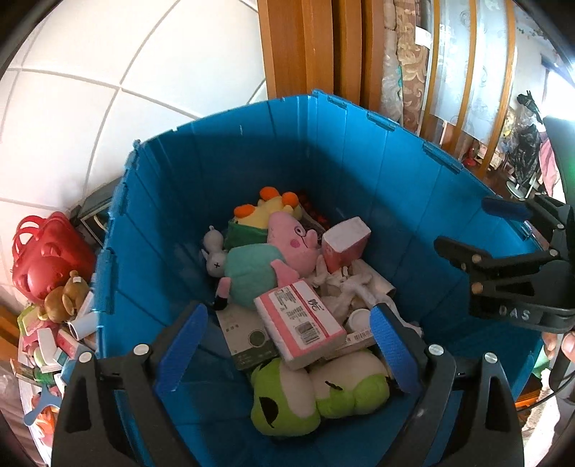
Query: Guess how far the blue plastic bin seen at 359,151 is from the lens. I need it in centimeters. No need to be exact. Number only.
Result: 35
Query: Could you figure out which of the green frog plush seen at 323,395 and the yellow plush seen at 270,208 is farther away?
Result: yellow plush
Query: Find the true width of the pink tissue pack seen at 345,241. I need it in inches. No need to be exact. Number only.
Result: 4
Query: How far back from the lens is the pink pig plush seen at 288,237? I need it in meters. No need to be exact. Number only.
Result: 0.38
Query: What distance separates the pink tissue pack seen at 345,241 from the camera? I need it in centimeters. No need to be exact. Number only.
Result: 37
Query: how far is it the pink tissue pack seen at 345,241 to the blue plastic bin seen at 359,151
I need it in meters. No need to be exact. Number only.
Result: 0.16
